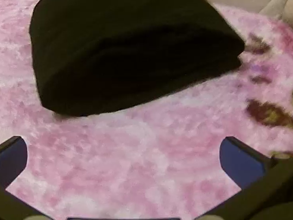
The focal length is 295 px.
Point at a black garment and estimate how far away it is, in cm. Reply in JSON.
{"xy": [131, 45], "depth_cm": 31.8}
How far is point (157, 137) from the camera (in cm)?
29.9
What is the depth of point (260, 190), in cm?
7.5
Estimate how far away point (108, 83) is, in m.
0.331
